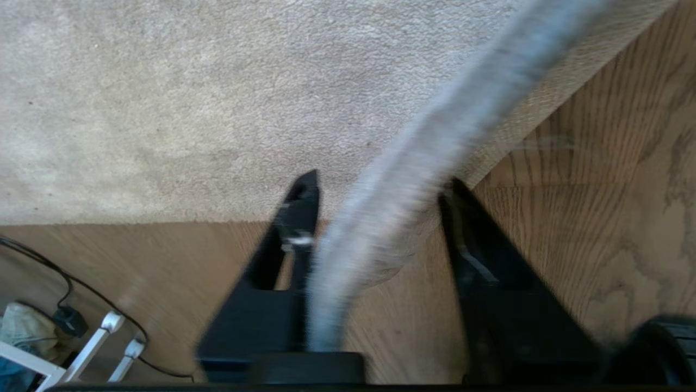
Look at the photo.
1. farther from camera: point 571,206 or point 193,306?
point 193,306
2. what is distance of point 28,303 to the camera
Use millimeters. Digits only.
1058
3. How far back from the lens is point 590,272? Use millimeters. Digits only.
426
4. what is distance between point 571,206 and point 590,272
Use millimeters. Digits only.
119
5. So how far away from us is point 23,164 in this picture? Use millimeters. Digits only.
513
6. How far does the camera sit from point 614,342? Use millimeters. Digits only.
510
7. In this picture, how far from the camera is point 73,235? Use millimeters. Digits only.
675
